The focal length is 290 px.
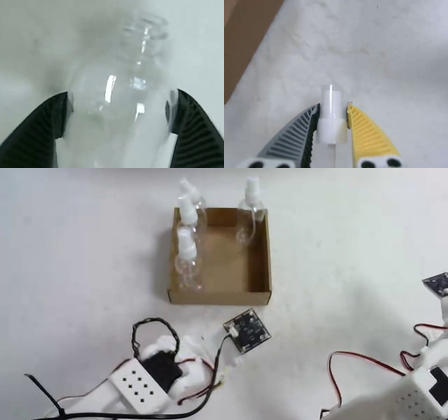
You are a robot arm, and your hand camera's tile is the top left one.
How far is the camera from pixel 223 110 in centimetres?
15.0

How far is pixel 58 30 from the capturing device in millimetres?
129

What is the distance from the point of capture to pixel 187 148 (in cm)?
10.0

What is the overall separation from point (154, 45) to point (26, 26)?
0.189 ft

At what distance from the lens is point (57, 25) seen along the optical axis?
128 millimetres

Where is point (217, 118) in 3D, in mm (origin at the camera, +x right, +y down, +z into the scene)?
(56, 18, 152)

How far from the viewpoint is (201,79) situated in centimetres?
14.2

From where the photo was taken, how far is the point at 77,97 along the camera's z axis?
0.13 metres

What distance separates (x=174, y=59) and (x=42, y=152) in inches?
2.86

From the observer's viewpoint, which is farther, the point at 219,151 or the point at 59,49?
the point at 59,49

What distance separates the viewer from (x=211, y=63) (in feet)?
0.46

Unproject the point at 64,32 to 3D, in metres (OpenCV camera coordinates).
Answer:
(-0.021, -0.023, 0.129)

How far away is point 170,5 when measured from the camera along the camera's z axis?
126 millimetres

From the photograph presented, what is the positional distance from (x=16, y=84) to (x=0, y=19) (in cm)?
3.1

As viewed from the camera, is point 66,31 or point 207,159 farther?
point 66,31

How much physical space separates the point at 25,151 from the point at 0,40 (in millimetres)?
56

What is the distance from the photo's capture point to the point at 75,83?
135mm

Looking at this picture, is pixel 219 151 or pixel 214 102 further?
pixel 214 102

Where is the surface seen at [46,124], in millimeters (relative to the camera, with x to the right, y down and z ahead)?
(-25, 15, 112)

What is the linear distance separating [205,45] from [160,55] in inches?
0.85

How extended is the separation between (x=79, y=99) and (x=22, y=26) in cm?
4.1
